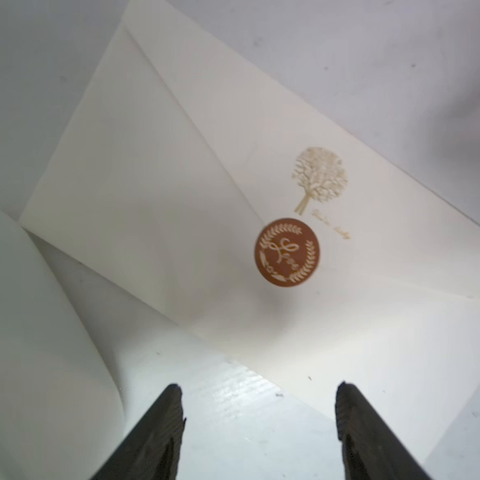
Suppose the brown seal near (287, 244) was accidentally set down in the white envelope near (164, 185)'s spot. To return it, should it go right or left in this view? right
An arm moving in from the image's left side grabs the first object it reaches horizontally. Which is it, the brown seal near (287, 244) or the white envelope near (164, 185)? the white envelope
